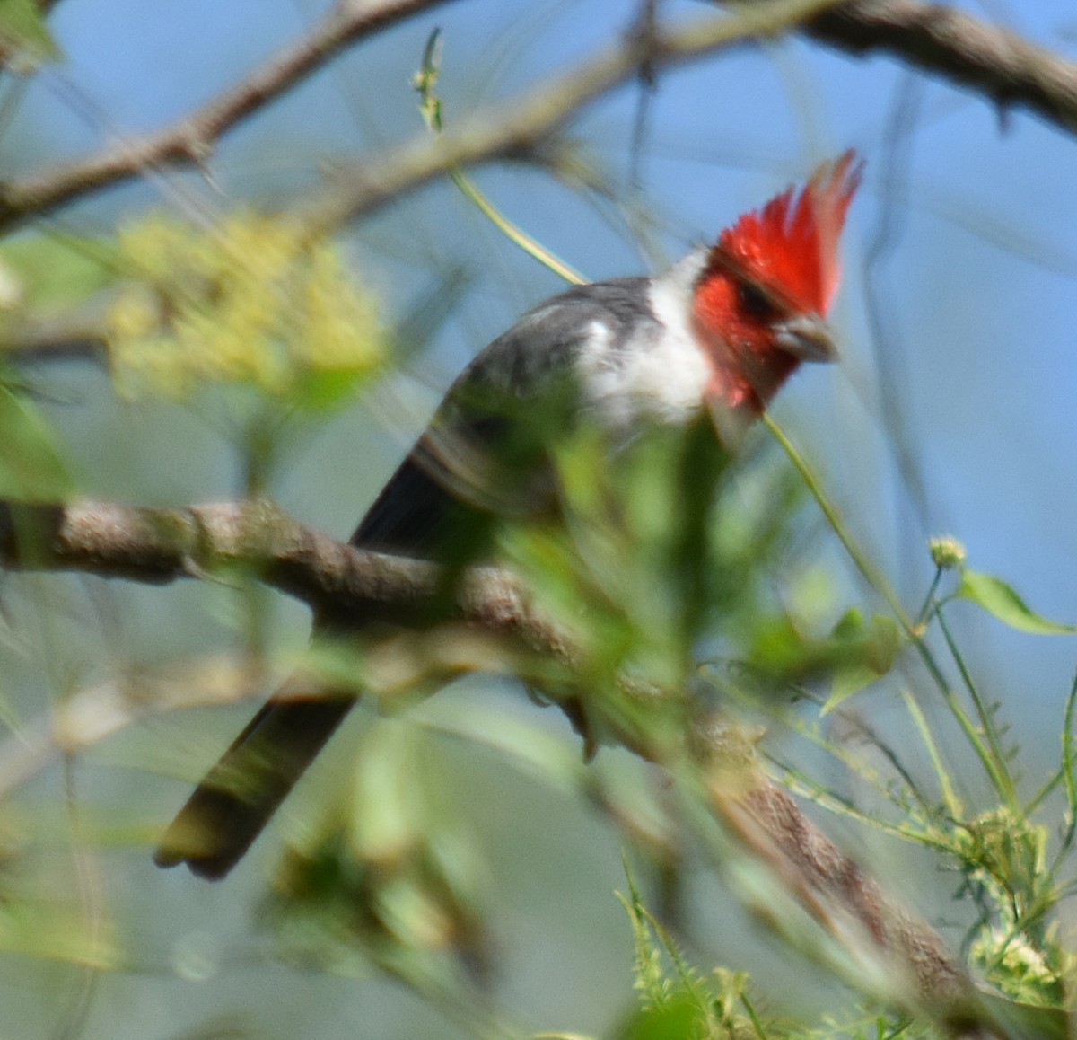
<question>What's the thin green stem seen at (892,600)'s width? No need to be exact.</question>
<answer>2 millimetres.</answer>
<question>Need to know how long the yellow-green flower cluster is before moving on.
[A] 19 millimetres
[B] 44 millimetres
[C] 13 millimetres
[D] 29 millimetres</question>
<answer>[B]</answer>
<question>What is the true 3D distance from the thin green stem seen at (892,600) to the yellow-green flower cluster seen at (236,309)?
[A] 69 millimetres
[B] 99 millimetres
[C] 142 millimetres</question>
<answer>[C]</answer>
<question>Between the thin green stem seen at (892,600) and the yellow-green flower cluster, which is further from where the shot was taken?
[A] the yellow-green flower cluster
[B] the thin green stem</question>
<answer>[B]</answer>
